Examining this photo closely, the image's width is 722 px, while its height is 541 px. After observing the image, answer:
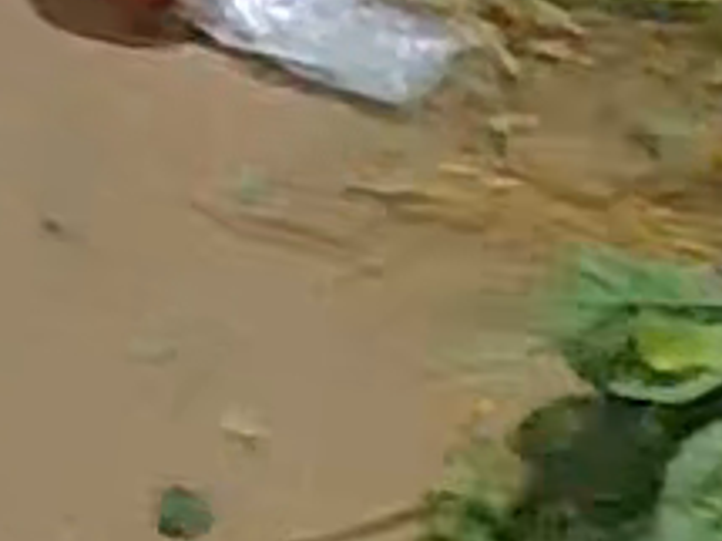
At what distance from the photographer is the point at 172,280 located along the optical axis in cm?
140.7

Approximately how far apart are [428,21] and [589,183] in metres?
0.252

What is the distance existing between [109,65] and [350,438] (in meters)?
0.507

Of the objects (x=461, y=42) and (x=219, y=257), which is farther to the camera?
(x=461, y=42)

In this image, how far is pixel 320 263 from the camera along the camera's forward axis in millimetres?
1414

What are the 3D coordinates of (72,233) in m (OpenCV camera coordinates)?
(-0.209, -0.027, 1.449)

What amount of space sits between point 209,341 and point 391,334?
123 millimetres

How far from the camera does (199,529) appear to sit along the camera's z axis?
1170 millimetres

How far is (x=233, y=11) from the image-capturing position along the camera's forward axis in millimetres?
1651

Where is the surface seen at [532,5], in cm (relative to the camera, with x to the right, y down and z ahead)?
(14.1, -21.9, 165.4)

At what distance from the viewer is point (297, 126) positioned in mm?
1556

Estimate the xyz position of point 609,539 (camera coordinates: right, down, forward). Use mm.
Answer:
(97, 105, 792)

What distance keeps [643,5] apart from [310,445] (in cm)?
56.6

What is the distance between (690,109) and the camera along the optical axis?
1553mm

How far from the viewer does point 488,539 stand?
0.867 m

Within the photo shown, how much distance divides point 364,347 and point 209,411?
0.379ft

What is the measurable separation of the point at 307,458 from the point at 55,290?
0.860ft

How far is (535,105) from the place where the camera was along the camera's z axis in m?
1.572

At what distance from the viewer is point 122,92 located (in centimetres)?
160.0
